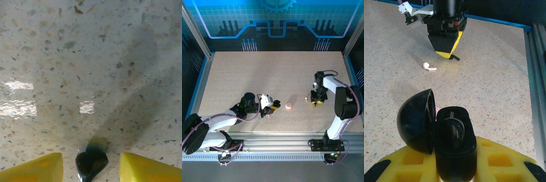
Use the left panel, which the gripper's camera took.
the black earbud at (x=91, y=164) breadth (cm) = 1.3
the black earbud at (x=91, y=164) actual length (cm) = 2.0
